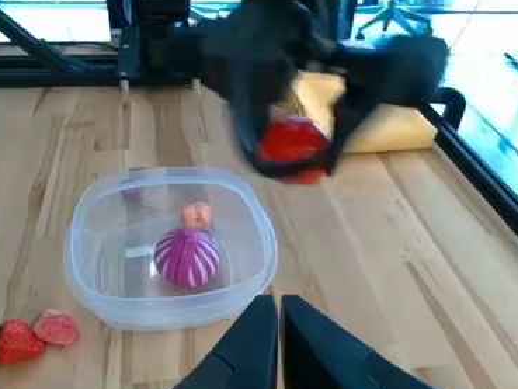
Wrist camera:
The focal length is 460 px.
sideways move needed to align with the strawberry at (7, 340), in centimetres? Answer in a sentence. Taken left-right from the claw, the strawberry at (7, 340) is located 18.0 cm left.
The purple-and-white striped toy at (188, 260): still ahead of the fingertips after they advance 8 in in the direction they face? yes
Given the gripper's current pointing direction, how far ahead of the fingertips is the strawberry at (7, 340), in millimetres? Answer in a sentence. The along-axis distance from the fingertips to the strawberry at (7, 340) works out to 188 mm.
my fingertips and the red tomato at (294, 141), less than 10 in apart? yes
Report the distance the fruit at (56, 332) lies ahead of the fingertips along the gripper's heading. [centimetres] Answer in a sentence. Depth-wise, along the approach, the fruit at (56, 332) lies in front of the fingers by 20.7 cm.
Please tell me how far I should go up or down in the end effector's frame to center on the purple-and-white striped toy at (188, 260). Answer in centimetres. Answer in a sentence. In the gripper frame, the vertical correction needed to align with the purple-and-white striped toy at (188, 260) is 10.0 cm down.
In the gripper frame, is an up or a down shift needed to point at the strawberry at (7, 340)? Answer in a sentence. In the end effector's frame, the vertical direction toward the strawberry at (7, 340) is down.
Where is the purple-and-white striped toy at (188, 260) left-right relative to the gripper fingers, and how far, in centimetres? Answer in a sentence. Laterally, the purple-and-white striped toy at (188, 260) lies away from the gripper tips by 5.4 cm left.
